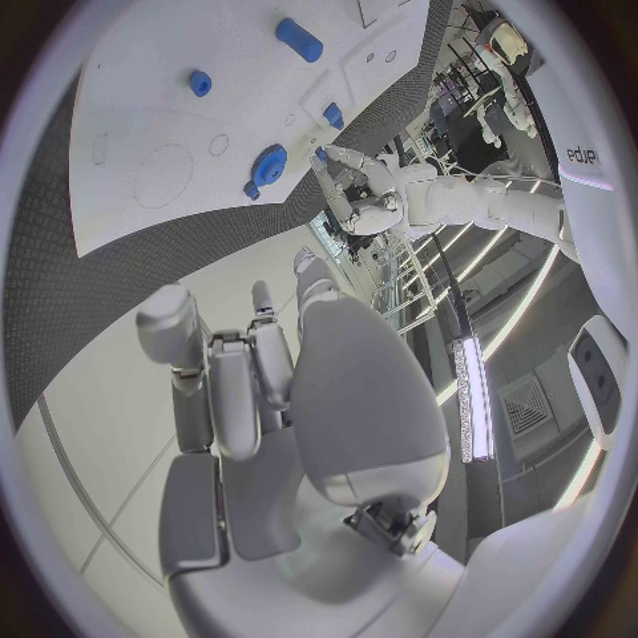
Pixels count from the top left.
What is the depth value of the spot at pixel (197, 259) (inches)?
11.4 inches
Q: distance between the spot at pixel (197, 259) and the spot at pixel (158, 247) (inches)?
4.3 inches
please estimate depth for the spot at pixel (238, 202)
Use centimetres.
25.7 centimetres
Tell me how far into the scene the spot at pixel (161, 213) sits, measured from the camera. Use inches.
5.8 inches
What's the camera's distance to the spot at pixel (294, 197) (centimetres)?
41.4 centimetres
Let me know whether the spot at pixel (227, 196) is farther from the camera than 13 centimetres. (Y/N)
Y
